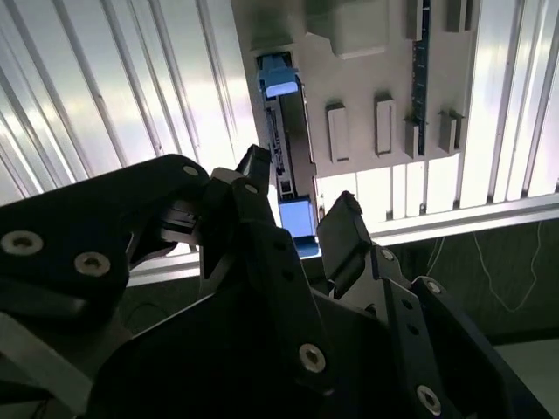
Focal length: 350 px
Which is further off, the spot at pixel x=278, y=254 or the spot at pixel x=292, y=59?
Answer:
That's the spot at pixel x=292, y=59.
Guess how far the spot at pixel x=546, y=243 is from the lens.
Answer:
It's roughly 1.469 m from the lens.
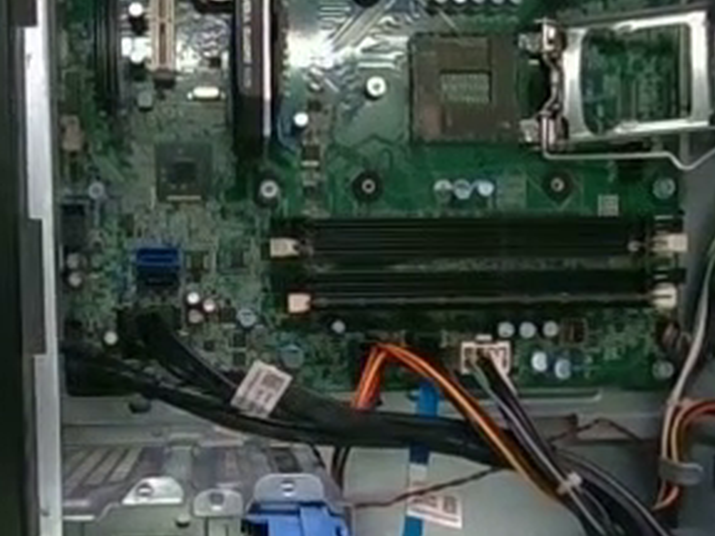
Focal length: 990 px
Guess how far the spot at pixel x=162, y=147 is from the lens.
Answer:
It's roughly 0.383 m from the lens.
